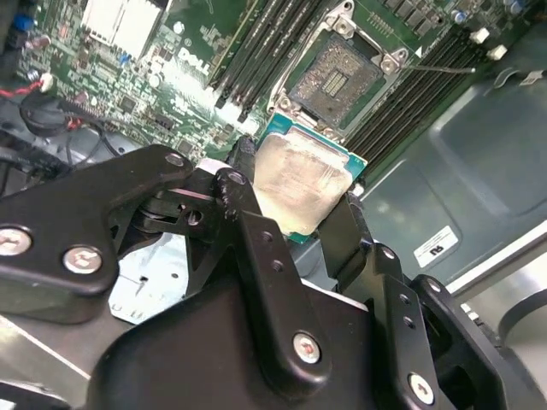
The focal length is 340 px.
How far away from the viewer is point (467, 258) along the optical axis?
0.196m

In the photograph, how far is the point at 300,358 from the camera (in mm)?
59

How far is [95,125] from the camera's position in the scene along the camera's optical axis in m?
0.291

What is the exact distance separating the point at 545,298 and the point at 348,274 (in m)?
0.289

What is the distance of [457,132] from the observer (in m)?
0.264

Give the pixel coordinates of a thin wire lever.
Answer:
(444, 68)

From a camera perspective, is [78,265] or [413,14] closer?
[78,265]

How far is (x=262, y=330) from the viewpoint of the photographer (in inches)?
2.53

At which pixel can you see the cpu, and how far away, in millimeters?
[301, 179], 143 millimeters

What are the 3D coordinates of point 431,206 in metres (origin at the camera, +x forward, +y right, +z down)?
(0.247, 0.116, 0.002)

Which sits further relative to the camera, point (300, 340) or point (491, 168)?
point (491, 168)

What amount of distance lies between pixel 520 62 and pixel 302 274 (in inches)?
9.95

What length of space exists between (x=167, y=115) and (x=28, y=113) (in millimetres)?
115

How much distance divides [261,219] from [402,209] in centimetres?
20.9

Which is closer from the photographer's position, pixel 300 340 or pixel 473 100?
pixel 300 340

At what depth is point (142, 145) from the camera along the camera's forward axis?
30.9 cm

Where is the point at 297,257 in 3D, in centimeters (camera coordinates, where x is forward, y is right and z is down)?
(37.8, 2.8, 6.0)

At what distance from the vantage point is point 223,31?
9.89 inches

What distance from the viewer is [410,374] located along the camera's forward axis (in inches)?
2.72
